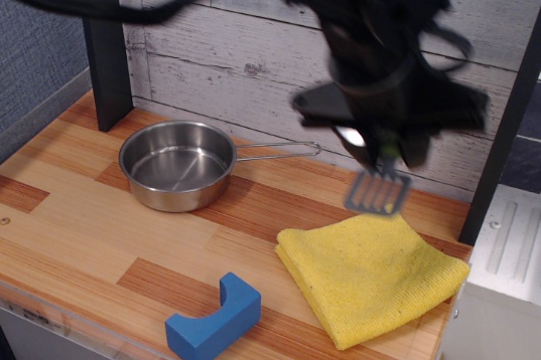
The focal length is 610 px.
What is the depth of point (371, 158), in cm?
38.2
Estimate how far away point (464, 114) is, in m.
0.33
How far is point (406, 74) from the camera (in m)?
0.32
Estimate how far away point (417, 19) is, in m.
0.26
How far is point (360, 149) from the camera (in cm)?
36.6
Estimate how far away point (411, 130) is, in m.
0.34
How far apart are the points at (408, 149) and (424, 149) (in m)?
0.009
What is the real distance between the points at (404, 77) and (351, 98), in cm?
2.8
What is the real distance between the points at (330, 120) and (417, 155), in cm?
5.5
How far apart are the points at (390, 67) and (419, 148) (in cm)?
7.6
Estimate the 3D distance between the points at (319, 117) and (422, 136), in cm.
6.1
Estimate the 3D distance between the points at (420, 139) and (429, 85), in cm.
2.9
